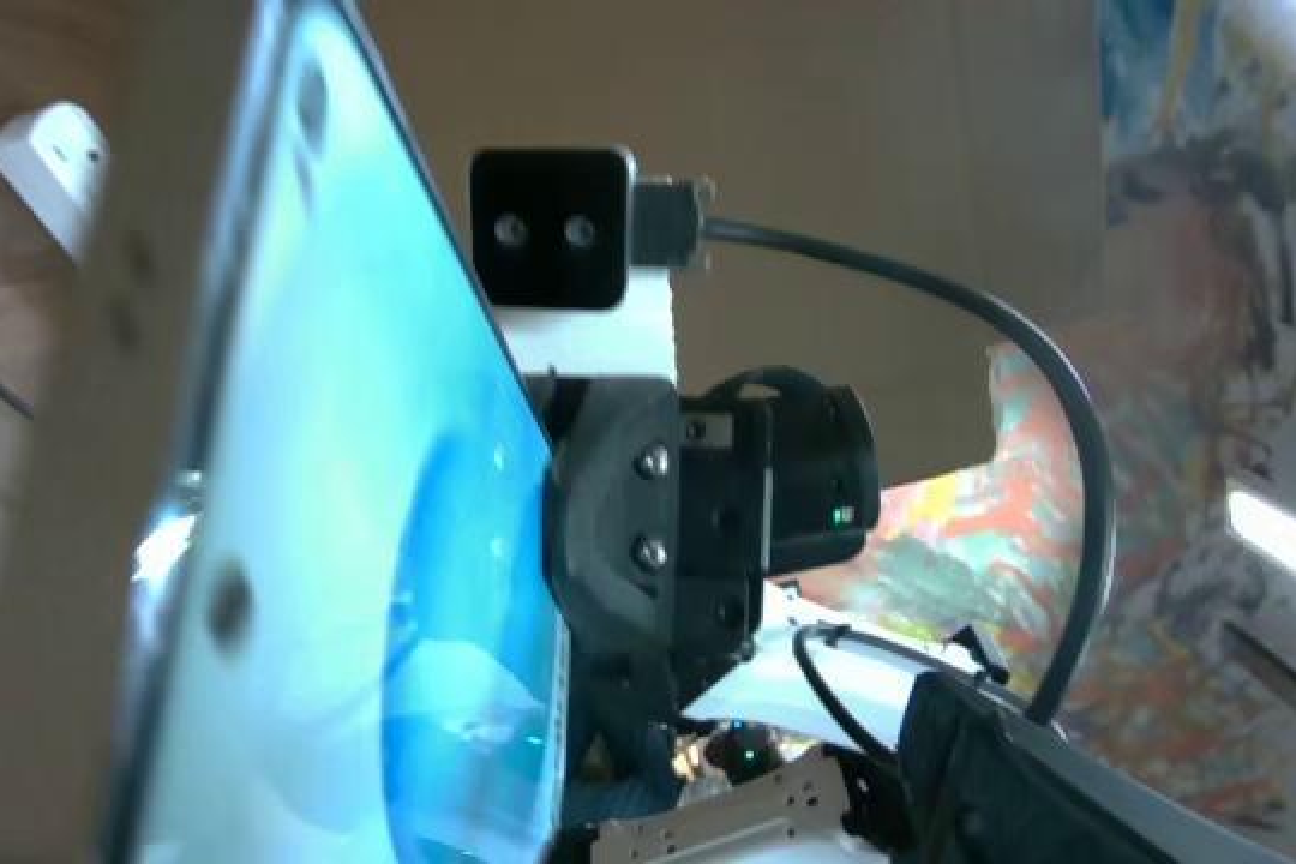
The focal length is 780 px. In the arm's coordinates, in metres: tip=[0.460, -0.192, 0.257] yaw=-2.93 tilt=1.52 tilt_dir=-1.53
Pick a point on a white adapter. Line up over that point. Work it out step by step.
White adapter: at (46, 152)
Going straight down, the gripper lands: left of the image
Error right in the image ~ -0.053 m (measured parallel to the ground, though from here the point appears right of the landing spot)
Error up in the image ~ 0.314 m
Image right, in the arm's axes = (cos(yaw), sin(yaw)) = (cos(-2.93), sin(-2.93)) = (-0.978, -0.210)
Image up, in the arm's axes = (-sin(yaw), cos(yaw)) = (0.210, -0.978)
Move = error right * image right + error up * image up = -0.053 * (-0.978, -0.210) + 0.314 * (0.210, -0.978) = (0.118, -0.296) m
Target = tip + move = (0.460, -0.192) + (0.118, -0.296) = (0.578, -0.488) m
Length of the move = sqrt(0.118**2 + (-0.296)**2) = 0.319 m
Lined up to begin with (within 0.02 m)? 0.319 >= 0.02, so no
